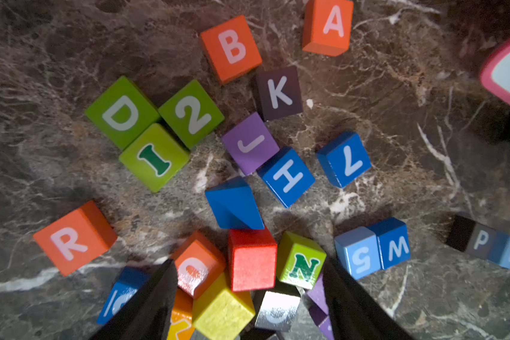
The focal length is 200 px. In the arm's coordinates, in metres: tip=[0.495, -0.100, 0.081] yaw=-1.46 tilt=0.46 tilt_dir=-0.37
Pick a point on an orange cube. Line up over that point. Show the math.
Orange cube: at (329, 9)
Where the gripper would land: (236, 234)
Gap right in the picture ≈ 0.065 m
Gap up in the picture ≈ 0.140 m
Picture right, in the arm's axes = (cos(yaw), sin(yaw)) = (cos(-1.46), sin(-1.46)) = (0.111, -0.994)
Picture up, in the arm's axes = (-sin(yaw), cos(yaw)) = (0.994, 0.111)
Move = gap right * picture right + gap up * picture up = 0.065 * (0.111, -0.994) + 0.140 * (0.994, 0.111) = (0.146, -0.049) m
Target = tip + move = (0.495, -0.100) + (0.146, -0.049) = (0.641, -0.149) m
Distance to move = sqrt(0.146^2 + (-0.049)^2) = 0.154 m
Lined up before moving (within 0.02 m)? 0.154 >= 0.02, so no
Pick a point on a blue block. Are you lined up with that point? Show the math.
Blue block: at (342, 158)
Where the gripper would land: (236, 234)
Gap right in the picture ≈ 0.080 m
Gap up in the picture ≈ 0.044 m
Picture right, in the arm's axes = (cos(yaw), sin(yaw)) = (cos(-1.46), sin(-1.46)) = (0.111, -0.994)
Picture up, in the arm's axes = (-sin(yaw), cos(yaw)) = (0.994, 0.111)
Move = gap right * picture right + gap up * picture up = 0.080 * (0.111, -0.994) + 0.044 * (0.994, 0.111) = (0.053, -0.075) m
Target = tip + move = (0.495, -0.100) + (0.053, -0.075) = (0.548, -0.175) m
Distance to move = sqrt(0.053^2 + (-0.075)^2) = 0.092 m
Lined up (within 0.02 m)? 0.092 >= 0.02, so no
